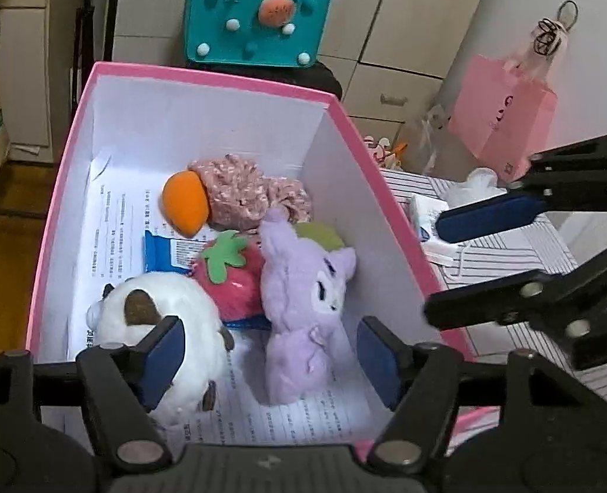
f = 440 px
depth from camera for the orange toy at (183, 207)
32.9 cm
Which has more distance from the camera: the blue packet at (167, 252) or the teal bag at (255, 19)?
The teal bag
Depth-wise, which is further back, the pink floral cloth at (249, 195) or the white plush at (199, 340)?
The pink floral cloth
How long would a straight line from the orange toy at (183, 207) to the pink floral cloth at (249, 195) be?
5.3 cm
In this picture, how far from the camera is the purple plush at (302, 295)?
24.5 cm
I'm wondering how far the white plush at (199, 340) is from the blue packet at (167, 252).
10.8 cm
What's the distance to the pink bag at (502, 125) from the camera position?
103.9 cm
